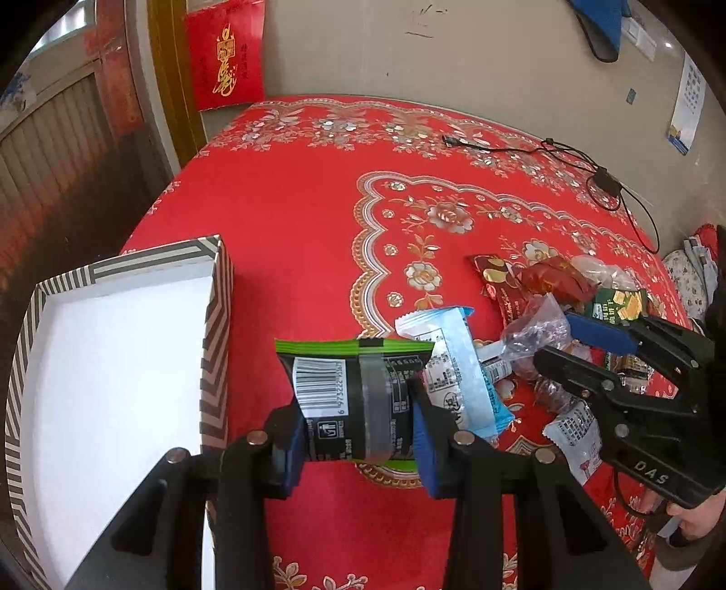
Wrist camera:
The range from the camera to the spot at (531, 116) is 41 centimetres.
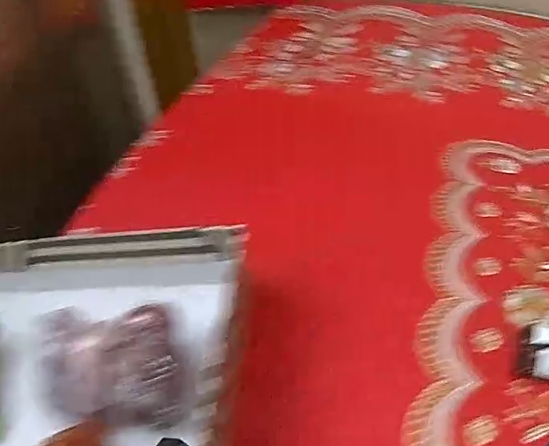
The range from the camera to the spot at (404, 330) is 21 centimetres.
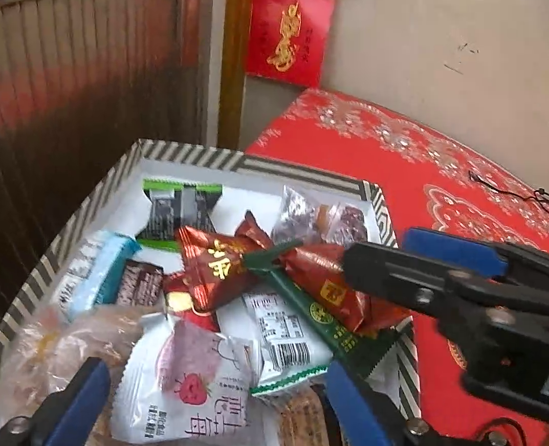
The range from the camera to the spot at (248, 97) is 74 centimetres.
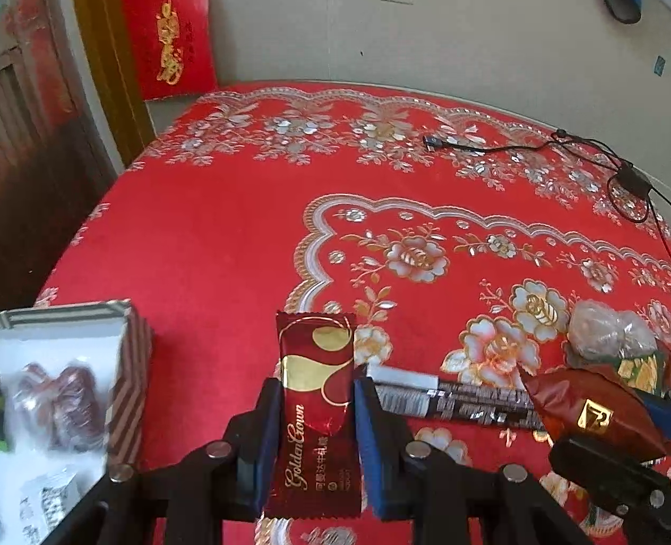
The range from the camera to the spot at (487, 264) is 24 centimetres.
